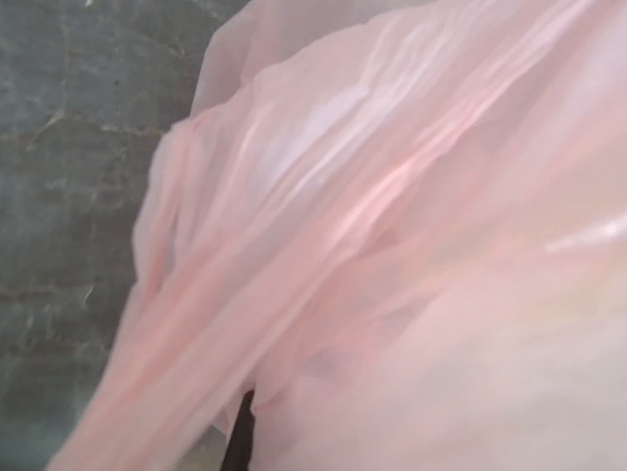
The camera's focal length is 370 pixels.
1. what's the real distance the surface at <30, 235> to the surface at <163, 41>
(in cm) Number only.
6.4
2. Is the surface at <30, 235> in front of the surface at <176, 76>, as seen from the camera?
yep
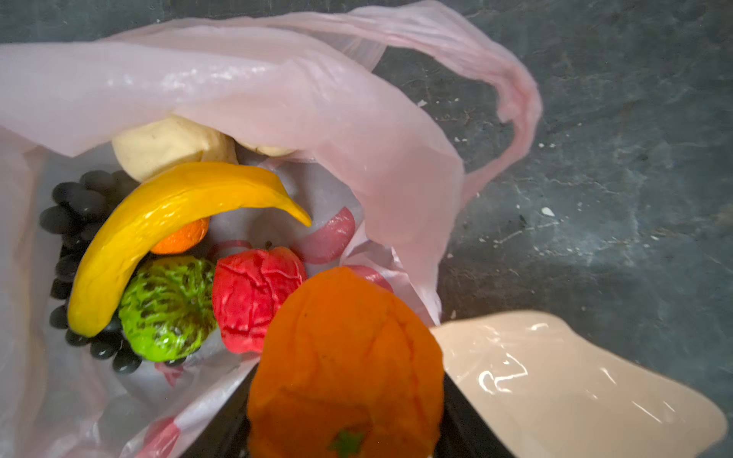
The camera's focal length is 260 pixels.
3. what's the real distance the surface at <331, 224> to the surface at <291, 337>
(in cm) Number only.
14.4
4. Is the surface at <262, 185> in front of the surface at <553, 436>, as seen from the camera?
yep
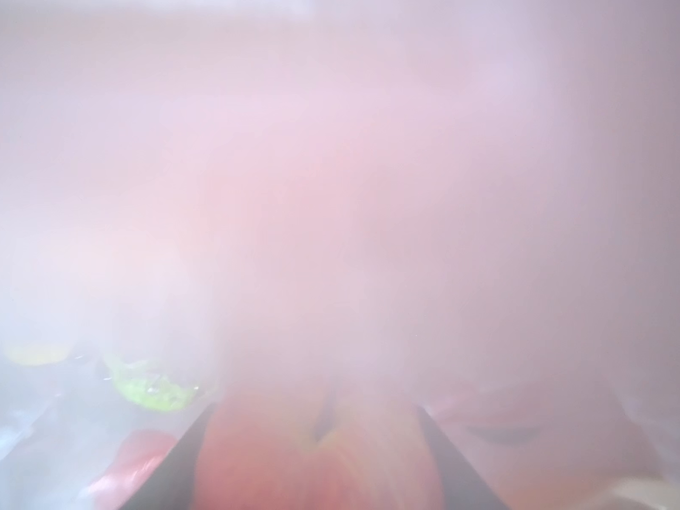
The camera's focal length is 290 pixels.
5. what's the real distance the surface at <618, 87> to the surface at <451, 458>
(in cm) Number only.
12.5
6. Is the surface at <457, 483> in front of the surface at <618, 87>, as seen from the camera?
yep
